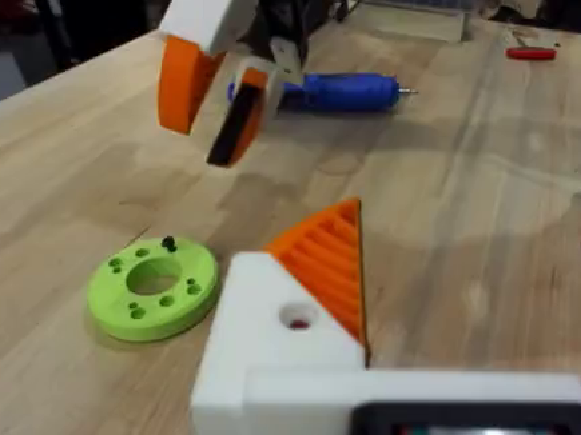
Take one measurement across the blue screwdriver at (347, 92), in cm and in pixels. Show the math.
Actual size ≈ 4.4 cm
Opposite edges: (347, 74), (347, 111)
Size in the image = 111 - 74 = 37 px
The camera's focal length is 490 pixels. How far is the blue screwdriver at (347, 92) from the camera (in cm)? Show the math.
Distance = focal length · actual size / size in the image = 490 · 4.4 / 37 = 58.3 cm
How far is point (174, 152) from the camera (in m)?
0.520
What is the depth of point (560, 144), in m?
0.567
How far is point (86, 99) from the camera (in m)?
0.610
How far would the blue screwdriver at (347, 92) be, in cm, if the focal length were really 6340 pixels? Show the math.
Distance = focal length · actual size / size in the image = 6340 · 4.4 / 37 = 753.9 cm
